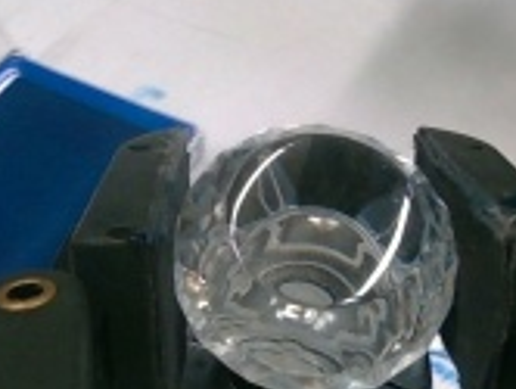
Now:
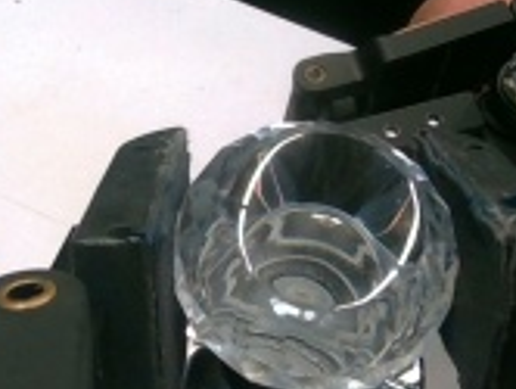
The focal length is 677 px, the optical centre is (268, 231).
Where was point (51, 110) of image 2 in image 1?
out of view
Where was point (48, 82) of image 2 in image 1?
out of view
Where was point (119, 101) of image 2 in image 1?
out of view
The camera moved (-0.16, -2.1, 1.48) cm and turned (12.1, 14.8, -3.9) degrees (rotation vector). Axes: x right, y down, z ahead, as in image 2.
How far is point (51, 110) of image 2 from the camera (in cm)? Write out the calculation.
Same point in image 1: out of view, so can't triangulate
Depth ~ 34.2 cm
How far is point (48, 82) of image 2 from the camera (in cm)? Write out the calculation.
Same point in image 1: out of view, so can't triangulate
Depth ~ 35.9 cm
